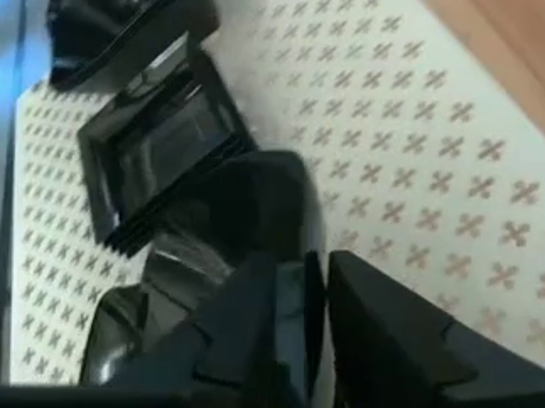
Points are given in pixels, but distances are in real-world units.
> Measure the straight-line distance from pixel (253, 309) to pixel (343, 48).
About 0.142 metres, straight-line.
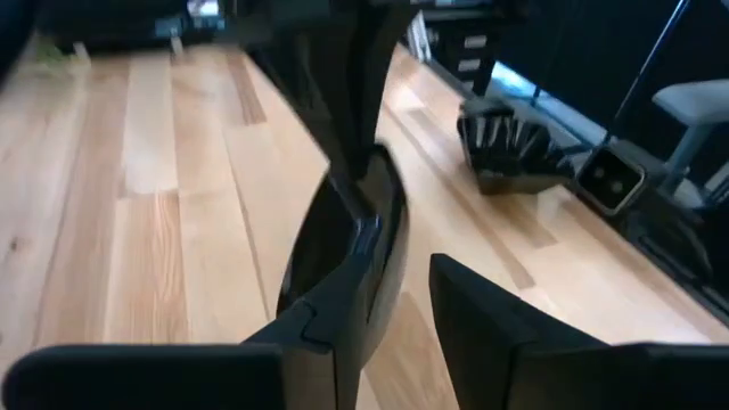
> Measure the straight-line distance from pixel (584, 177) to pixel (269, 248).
About 0.264 metres, straight-line.
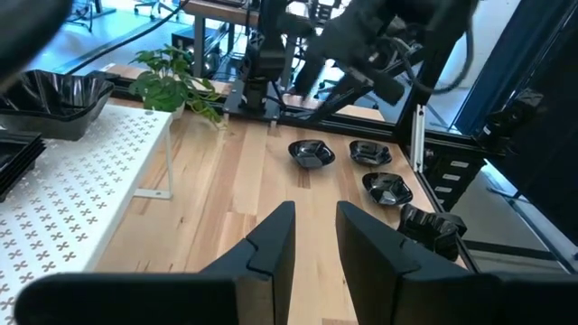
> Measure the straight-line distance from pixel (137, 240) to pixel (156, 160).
About 0.170 metres, straight-line.
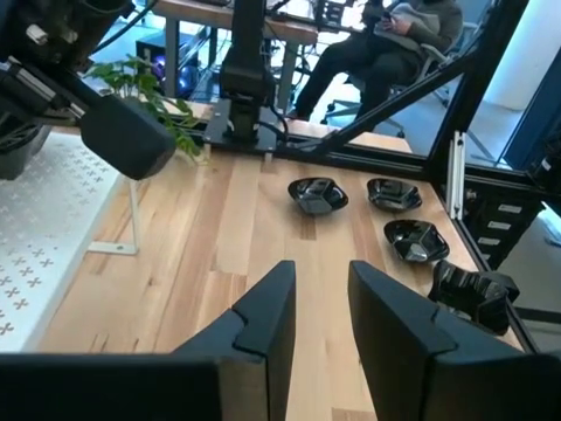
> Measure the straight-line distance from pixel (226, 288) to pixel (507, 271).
About 1.837 metres, straight-line.
